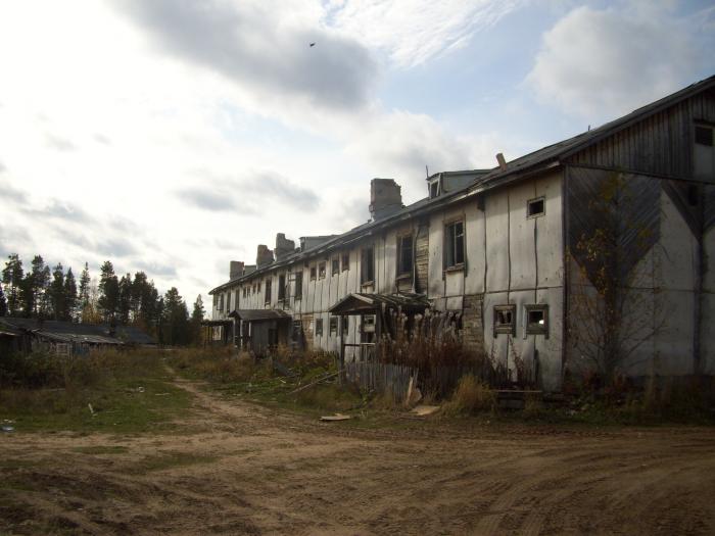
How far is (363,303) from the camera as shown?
1950 cm

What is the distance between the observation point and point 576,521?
5.46 meters

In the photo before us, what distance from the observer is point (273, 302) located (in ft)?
119

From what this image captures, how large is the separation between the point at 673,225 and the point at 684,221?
0.45m

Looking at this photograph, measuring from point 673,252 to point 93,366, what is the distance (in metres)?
19.6

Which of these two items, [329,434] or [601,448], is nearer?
[601,448]

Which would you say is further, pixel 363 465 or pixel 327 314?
pixel 327 314

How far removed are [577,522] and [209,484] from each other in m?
4.03

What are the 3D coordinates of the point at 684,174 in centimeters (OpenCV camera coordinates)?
(881, -253, 1602)

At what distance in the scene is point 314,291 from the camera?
29781 millimetres

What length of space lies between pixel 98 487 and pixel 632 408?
10.4 metres

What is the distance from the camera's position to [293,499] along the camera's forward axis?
20.7 feet

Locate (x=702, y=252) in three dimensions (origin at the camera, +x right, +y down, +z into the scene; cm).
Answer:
(914, -41, 1578)

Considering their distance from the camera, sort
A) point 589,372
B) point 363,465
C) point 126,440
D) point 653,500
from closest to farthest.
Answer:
1. point 653,500
2. point 363,465
3. point 126,440
4. point 589,372

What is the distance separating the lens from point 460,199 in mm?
17922

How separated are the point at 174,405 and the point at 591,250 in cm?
1135

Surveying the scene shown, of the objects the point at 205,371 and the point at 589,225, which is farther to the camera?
the point at 205,371

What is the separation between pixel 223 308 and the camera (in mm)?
51719

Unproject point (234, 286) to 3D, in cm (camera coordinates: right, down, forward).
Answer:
(-981, 147, 4741)

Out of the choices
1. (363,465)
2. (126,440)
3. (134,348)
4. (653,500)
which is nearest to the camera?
(653,500)

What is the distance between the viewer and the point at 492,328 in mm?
16266

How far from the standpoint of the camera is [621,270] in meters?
14.5

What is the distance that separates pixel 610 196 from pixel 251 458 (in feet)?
35.3
